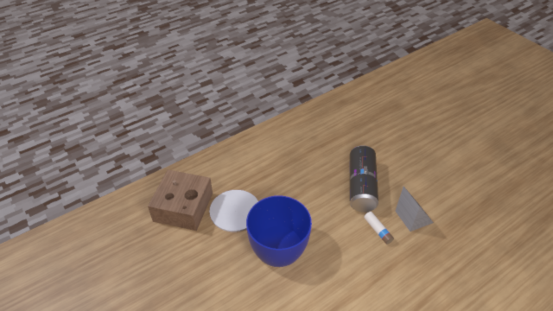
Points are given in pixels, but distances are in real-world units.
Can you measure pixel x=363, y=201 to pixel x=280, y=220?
roughly 6.2 inches

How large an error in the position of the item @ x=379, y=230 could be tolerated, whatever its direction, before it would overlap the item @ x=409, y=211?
roughly 1.6 inches

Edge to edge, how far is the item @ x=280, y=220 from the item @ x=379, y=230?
roughly 4.7 inches

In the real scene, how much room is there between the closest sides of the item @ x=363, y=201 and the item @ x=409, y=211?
roughly 1.4 inches

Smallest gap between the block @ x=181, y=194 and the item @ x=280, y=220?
roughly 3.9 inches

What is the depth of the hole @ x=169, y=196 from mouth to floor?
roughly 0.4 inches

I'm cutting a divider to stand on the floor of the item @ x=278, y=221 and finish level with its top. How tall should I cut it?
roughly 2.9 inches

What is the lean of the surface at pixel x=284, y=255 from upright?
roughly 3°

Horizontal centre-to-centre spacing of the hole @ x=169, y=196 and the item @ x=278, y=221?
roughly 8.4 inches

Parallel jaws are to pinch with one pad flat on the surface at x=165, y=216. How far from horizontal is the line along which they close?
roughly 0°

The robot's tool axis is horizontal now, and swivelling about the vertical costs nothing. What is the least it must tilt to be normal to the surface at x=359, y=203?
roughly 0°

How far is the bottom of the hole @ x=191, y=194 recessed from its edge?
roughly 0.7 inches

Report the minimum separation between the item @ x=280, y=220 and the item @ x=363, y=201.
roughly 4.0 inches

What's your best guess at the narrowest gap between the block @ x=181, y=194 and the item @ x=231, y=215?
roughly 0.3 inches

